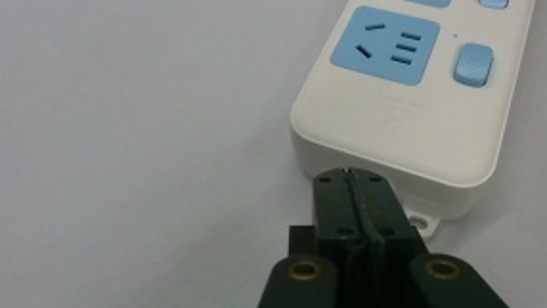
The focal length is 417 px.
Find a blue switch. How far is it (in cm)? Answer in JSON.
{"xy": [471, 64], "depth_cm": 14.9}
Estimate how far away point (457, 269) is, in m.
0.072
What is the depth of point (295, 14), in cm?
21.1
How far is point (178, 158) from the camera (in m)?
0.173
